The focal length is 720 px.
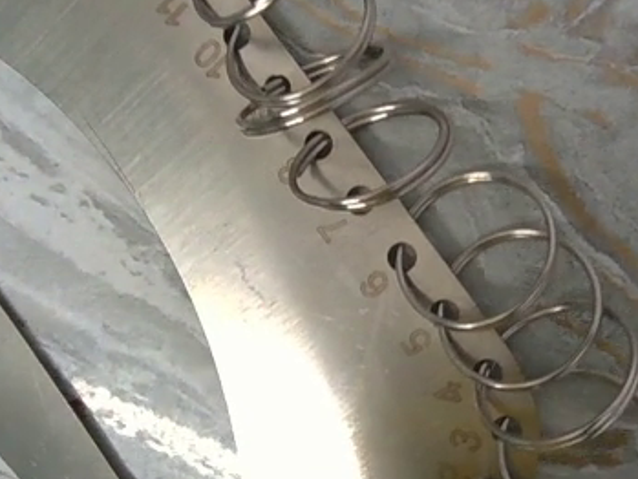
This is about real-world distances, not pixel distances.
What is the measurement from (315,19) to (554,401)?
0.214 feet

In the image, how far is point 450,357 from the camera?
10.2 cm

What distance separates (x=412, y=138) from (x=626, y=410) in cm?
4.9

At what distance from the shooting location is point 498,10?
0.327 feet

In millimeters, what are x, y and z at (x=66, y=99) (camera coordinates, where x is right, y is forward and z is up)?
(-40, 119, 22)

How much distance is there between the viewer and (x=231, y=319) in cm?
11.2

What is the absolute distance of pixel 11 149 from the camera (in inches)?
4.81

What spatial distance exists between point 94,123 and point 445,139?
56mm

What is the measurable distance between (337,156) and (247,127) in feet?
0.048

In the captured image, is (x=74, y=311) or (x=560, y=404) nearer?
(x=560, y=404)

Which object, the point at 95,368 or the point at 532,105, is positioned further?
the point at 95,368

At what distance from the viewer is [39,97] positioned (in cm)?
12.0

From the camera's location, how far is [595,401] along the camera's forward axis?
97 millimetres

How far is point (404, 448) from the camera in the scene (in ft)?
0.344

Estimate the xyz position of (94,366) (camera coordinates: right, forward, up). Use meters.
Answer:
(-0.037, 0.119, -0.021)

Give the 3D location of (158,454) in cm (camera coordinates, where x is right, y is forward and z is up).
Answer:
(-2.6, 11.7, -3.5)

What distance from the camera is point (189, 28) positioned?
0.112m

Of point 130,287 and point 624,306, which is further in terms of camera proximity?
point 130,287

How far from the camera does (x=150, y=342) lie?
4.58 inches

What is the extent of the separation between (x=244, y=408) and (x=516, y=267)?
4.8 centimetres

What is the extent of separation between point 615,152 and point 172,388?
2.99 inches
